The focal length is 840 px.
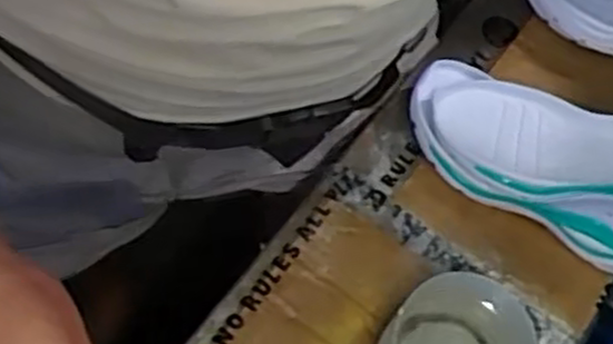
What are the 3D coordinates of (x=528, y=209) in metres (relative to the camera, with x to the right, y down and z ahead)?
(0.174, 0.030, 0.645)

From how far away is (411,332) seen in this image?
0.58m

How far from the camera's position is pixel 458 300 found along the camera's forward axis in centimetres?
59.3

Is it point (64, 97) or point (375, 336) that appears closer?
point (64, 97)

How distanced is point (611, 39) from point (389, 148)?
208 millimetres

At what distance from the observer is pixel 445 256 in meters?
0.65

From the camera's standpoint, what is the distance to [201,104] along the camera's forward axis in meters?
0.43

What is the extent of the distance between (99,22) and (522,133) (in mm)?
384

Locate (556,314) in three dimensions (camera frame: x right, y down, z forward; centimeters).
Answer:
(19.0, 10.8, 62.8)

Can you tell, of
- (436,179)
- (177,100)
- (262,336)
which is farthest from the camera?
(436,179)

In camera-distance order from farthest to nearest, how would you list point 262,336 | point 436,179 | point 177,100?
point 436,179, point 262,336, point 177,100

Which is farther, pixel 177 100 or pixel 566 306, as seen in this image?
pixel 566 306

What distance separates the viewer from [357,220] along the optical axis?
0.65m

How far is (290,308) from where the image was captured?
2.001ft

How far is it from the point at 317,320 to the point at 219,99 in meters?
0.23

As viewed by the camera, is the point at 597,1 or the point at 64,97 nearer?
the point at 64,97

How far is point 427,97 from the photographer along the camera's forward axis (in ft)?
2.15

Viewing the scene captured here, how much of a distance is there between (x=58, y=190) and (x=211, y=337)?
9.29 inches

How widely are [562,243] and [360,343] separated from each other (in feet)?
0.58

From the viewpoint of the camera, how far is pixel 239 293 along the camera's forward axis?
24.31 inches

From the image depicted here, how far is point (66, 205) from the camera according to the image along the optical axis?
756 mm

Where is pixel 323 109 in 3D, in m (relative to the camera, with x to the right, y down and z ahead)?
(0.010, -0.035, 0.470)

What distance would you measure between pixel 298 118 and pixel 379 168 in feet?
0.71
